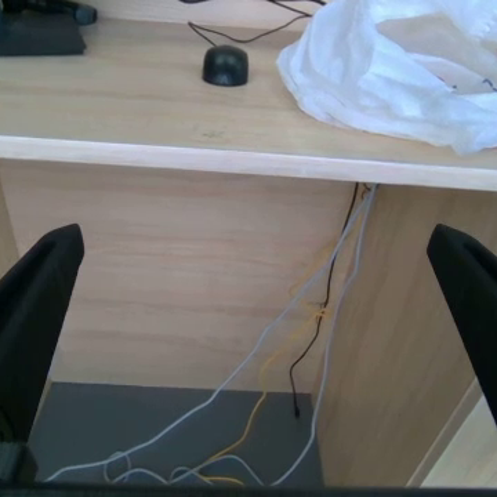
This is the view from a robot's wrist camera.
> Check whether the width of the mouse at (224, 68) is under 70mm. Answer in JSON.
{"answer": true}
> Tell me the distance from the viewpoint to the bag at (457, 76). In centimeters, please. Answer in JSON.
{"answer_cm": 50.9}
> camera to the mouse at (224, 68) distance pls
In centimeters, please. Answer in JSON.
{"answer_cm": 48.9}
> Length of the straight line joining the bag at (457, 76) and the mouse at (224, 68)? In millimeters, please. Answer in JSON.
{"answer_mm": 267}
